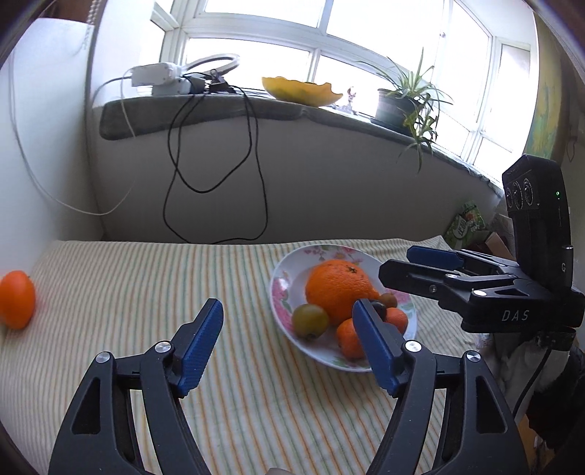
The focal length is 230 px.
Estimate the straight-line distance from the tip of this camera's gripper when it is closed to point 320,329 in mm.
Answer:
77

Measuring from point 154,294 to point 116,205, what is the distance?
1.106 feet

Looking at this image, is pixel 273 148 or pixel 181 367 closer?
pixel 181 367

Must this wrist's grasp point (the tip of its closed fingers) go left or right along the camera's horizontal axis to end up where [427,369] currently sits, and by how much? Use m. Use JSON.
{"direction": "right", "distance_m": 0.047}

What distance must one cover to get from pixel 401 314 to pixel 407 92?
1.838 ft

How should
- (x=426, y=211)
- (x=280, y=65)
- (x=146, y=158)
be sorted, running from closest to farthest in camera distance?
(x=146, y=158) < (x=426, y=211) < (x=280, y=65)

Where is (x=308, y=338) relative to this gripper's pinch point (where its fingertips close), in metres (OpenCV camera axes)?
(0.018, 0.051, 0.058)

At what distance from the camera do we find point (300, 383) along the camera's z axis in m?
0.181

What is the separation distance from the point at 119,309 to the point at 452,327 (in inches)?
17.50

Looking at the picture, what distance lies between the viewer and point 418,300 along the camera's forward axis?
294mm

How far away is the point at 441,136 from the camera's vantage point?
4.418 ft

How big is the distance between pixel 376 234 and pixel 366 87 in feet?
3.203

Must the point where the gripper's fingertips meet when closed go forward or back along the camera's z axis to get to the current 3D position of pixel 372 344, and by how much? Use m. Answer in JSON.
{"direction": "back", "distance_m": 0.047}

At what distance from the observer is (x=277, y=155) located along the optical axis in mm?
446

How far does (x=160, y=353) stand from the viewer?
0.220 feet

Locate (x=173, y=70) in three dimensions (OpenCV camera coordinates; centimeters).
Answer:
(-22.5, -33.8, 30.0)

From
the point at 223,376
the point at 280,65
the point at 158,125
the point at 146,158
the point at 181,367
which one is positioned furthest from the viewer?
the point at 280,65

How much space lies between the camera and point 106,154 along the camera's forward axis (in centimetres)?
32.8

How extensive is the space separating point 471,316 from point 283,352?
0.576ft

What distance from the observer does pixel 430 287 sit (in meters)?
0.108

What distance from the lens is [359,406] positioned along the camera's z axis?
163 millimetres

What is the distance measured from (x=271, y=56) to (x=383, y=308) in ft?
4.025

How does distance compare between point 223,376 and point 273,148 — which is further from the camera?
point 273,148

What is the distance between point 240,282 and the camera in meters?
0.265

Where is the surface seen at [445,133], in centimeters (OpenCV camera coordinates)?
(126.4, -88.4, 133.3)

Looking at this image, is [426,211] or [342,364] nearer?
[342,364]

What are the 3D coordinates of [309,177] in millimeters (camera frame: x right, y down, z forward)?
(49, -150, 497)
